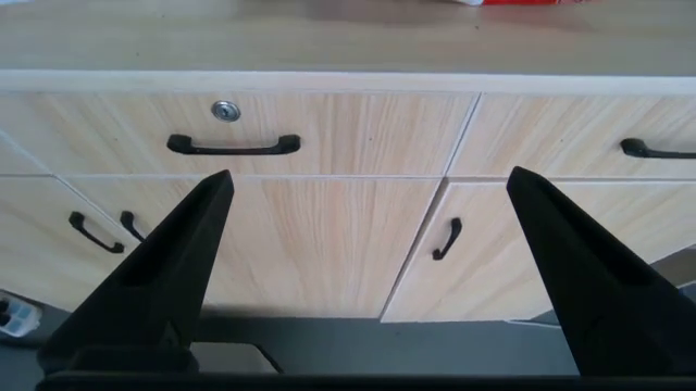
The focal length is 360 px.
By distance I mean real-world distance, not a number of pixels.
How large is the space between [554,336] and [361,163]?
0.979 m

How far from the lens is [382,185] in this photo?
444 mm

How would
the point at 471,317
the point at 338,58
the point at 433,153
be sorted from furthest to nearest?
the point at 471,317 > the point at 433,153 > the point at 338,58

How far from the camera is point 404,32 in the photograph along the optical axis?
0.972 feet

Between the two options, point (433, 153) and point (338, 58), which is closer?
point (338, 58)

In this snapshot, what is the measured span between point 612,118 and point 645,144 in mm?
68

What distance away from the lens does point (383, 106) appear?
1.055 ft

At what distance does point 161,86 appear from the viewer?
0.967 ft

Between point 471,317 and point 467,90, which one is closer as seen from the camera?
point 467,90

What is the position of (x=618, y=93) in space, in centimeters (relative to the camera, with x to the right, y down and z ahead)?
(23.9, -9.0, 31.1)

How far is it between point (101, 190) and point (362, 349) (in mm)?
795

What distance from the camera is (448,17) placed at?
1.004 feet

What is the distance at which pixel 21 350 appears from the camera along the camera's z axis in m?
0.984

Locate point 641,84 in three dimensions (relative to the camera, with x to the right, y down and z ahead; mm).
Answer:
(251, -96, 302)

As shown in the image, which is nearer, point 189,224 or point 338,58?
point 189,224

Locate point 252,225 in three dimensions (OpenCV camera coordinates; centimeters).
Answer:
(-14.1, 4.4, 54.3)

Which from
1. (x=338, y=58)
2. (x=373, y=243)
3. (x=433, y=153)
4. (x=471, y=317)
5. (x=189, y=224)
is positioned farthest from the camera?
(x=471, y=317)

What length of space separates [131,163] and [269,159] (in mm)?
155

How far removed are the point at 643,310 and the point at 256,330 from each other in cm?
107.0

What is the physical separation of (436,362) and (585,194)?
710mm

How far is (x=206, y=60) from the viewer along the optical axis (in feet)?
0.922

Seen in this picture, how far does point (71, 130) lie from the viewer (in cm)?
34.4

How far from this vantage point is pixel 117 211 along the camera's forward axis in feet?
1.636
